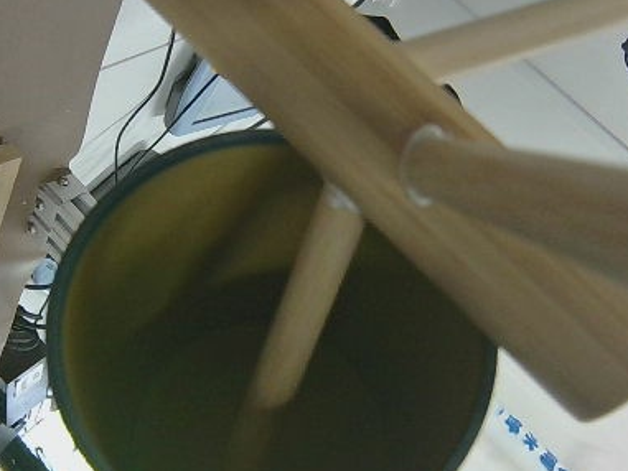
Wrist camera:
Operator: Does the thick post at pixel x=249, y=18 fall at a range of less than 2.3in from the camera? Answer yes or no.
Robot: no
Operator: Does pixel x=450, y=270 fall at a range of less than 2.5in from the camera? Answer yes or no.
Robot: no
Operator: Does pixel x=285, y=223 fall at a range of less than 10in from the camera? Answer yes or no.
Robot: yes
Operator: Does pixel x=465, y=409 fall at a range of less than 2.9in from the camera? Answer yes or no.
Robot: no
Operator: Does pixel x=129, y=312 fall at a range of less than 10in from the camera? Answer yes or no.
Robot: yes
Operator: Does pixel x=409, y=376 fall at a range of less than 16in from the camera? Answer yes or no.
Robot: yes
